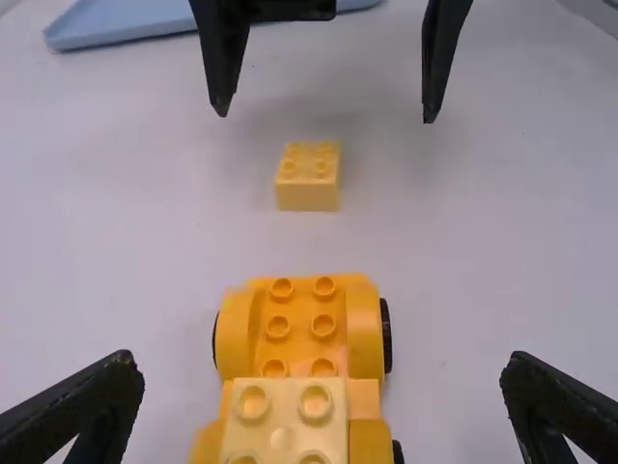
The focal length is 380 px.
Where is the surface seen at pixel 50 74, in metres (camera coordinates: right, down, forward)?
(-0.268, -0.161, 0.375)

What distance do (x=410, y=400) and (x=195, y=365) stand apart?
86 mm

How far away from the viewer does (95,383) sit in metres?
0.077

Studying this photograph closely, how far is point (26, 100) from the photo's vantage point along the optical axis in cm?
34.3

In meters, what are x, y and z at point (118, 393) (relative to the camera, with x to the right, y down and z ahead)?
(-0.045, 0.036, 0.085)

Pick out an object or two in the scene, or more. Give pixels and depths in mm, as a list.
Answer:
- pale yellow block [283, 412]: 101 mm

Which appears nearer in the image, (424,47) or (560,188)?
(424,47)

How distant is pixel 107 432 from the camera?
0.271ft

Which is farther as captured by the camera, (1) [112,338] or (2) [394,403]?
(1) [112,338]

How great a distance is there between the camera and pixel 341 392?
10.5 centimetres

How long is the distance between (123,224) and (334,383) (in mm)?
167

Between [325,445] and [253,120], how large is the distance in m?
0.230

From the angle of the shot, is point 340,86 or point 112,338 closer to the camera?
point 112,338

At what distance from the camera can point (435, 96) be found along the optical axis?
16.5cm

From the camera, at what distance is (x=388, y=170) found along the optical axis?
22.1cm

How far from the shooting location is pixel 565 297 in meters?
0.156

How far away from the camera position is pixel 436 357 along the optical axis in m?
0.146

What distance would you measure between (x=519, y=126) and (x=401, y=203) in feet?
0.337
